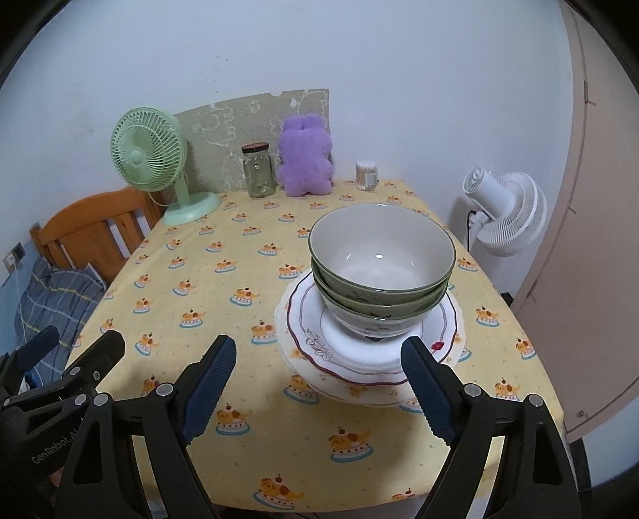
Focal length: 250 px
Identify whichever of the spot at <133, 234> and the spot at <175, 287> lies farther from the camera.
the spot at <133, 234>
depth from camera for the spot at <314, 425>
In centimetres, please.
roughly 19.9 cm
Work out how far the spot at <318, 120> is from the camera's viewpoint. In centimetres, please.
roughly 55.5 cm
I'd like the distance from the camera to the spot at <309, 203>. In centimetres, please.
roughly 56.8 cm
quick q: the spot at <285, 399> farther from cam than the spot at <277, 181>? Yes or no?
no
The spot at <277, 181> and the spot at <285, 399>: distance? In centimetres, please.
roughly 59.4 cm
